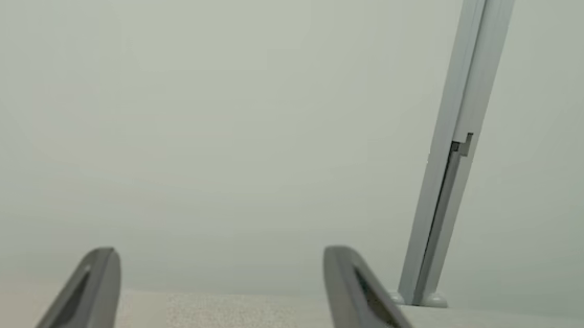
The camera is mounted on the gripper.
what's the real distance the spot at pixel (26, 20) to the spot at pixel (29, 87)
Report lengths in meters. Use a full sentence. Taking depth into account, the spot at pixel (26, 20) and the spot at pixel (29, 87) are 0.084 meters apart.
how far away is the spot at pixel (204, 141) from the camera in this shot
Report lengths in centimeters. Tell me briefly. The spot at pixel (204, 141) sits 69.8 centimeters from the camera.
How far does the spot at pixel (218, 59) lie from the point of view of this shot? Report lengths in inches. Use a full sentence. In this image, the depth of the spot at pixel (218, 59) is roughly 26.3 inches.
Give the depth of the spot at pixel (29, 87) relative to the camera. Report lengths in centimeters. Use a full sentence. From the viewpoint of this photo, the spot at pixel (29, 87) is 63.9 centimeters away.
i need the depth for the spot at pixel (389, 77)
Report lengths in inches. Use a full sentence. From the viewpoint of this photo, the spot at pixel (389, 77) is 28.0 inches away.
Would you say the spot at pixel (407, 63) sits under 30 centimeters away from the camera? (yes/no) No.
